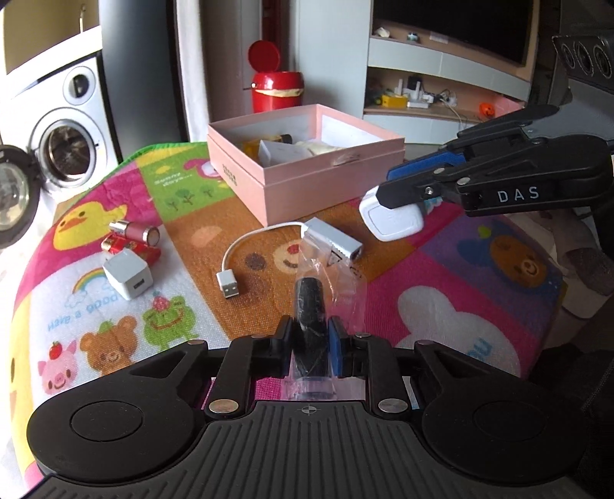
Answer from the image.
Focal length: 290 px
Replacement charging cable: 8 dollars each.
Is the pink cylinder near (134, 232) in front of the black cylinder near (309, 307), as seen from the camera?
No.

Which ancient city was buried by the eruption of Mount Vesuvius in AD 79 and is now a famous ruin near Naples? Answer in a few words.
Pompeii.

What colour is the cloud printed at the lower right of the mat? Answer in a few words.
White.

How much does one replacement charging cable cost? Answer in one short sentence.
One replacement charging cable costs 8 dollars.

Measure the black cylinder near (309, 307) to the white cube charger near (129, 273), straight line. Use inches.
7.0 inches.

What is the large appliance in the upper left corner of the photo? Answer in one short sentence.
It is a front-loading washing machine.

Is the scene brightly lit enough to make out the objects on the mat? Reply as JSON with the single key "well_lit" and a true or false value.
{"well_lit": true}

